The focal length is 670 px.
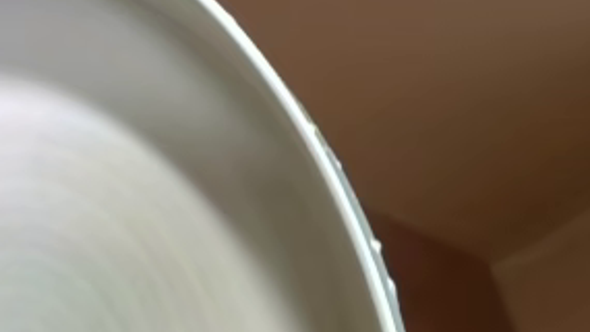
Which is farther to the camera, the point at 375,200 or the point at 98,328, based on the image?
the point at 375,200

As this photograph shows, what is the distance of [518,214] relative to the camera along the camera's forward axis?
2.767ft

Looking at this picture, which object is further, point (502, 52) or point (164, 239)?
point (502, 52)

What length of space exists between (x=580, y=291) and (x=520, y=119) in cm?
27.8

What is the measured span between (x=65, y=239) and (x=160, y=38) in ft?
0.150

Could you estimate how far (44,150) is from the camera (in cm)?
14.0

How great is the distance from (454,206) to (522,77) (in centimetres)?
20.8

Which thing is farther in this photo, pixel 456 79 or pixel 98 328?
pixel 456 79

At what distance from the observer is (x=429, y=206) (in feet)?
2.596

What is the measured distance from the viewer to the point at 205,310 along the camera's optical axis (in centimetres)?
12.5

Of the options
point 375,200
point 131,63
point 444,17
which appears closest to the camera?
point 131,63

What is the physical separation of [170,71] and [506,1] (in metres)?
0.511

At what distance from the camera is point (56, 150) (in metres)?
0.138

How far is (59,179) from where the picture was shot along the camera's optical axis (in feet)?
0.455

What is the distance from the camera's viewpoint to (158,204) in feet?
0.421

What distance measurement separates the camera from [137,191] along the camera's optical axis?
13.0cm

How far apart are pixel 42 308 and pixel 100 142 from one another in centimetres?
3.7

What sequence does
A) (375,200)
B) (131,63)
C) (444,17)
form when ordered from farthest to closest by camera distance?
(375,200), (444,17), (131,63)

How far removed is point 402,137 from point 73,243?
0.573 m

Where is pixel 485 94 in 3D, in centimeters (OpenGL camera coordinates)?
(19.2, 7.2, -65.6)

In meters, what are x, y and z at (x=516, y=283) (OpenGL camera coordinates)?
(0.307, -0.162, -0.892)

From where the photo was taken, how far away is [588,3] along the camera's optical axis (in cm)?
58.6

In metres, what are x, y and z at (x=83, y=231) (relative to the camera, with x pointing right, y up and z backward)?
(-0.039, -0.013, -0.137)
